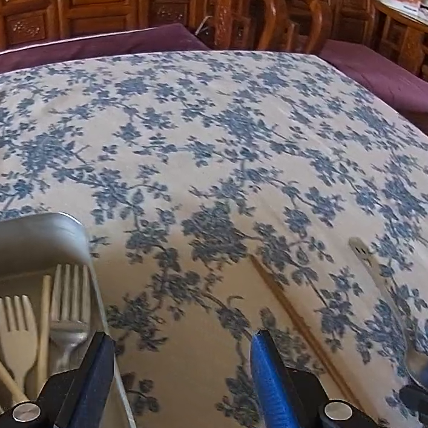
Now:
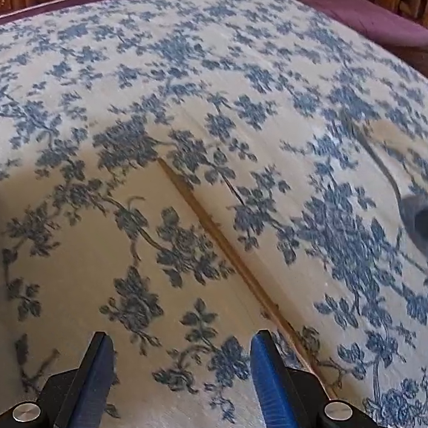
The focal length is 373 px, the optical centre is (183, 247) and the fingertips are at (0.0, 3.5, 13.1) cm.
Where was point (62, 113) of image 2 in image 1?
[142, 188]
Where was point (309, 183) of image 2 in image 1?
[376, 285]
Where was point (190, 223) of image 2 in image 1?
[285, 325]
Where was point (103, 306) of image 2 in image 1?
[218, 403]
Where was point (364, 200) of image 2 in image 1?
[419, 302]
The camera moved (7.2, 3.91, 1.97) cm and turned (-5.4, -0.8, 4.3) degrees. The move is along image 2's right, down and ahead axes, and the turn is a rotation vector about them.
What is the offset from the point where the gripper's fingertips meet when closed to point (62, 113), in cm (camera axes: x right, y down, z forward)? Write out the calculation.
In image 1: (142, 188)
Lens distortion: too large to triangulate
Depth by eye ≈ 30.9 cm
Right of the camera ≈ -11.0 cm
Down from the camera ≈ -12.1 cm
Offset = (right, down, depth) - fingertips = (-11.0, -12.1, 30.9) - (0.0, 3.5, 13.1) = (-11.0, -15.6, 17.8) cm
Between the fingers? no
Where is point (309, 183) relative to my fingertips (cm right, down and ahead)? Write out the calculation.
In image 1: (376, 285)
Lens distortion: too large to triangulate
Depth by eye ≈ 25.2 cm
Right of the camera ≈ 8.9 cm
Down from the camera ≈ -4.6 cm
Offset = (right, down, depth) - fingertips = (8.9, -4.6, 25.2) - (0.0, 3.5, 13.1) = (8.9, -8.1, 12.1) cm
Between the fingers? no
